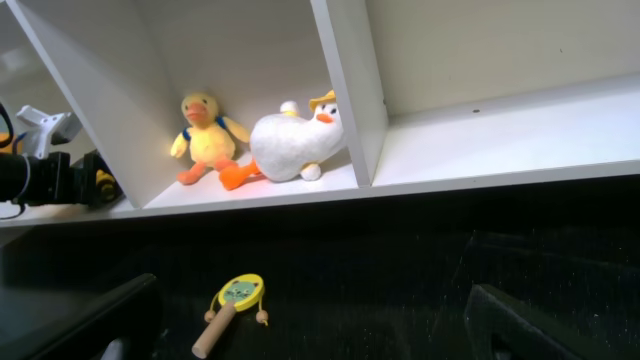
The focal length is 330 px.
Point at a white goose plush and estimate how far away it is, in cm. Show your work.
Location: (294, 141)
Opposite edges: (272, 115), (287, 179)
Size in the image = √((287 − 272)² + (179 − 115)²) = 66 px
Real size ≈ 7.4 cm
Depth = focal length × real size ÷ size in the image = 330 × 7.4 ÷ 66 = 37.0 cm
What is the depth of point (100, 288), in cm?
46.4
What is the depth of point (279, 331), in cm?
30.3
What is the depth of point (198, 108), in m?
0.458
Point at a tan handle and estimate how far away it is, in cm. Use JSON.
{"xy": [214, 330], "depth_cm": 30.4}
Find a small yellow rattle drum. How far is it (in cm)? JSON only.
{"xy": [241, 294], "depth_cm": 34.1}
